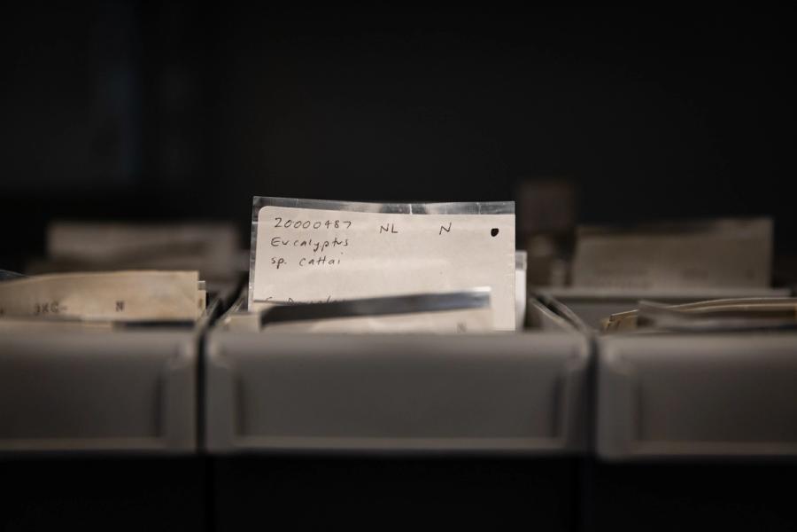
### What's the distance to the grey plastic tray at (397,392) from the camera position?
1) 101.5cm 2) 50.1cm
2) 50.1cm

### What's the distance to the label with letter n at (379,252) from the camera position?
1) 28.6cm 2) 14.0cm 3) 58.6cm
3) 58.6cm

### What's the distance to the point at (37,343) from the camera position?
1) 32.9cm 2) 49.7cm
2) 49.7cm

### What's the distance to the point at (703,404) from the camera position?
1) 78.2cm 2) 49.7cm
2) 49.7cm

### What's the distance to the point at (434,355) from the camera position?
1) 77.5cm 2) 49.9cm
2) 49.9cm

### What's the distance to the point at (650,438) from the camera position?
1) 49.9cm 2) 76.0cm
1) 49.9cm

